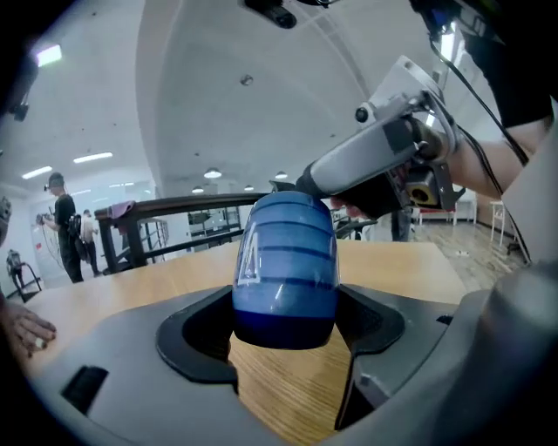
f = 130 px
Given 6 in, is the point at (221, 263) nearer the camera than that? No.
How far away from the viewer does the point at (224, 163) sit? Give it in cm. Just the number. 461.8
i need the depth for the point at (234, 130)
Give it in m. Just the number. 3.117
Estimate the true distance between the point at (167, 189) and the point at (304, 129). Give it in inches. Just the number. 238.7
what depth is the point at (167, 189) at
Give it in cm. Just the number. 469.5
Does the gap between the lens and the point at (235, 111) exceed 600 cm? No.
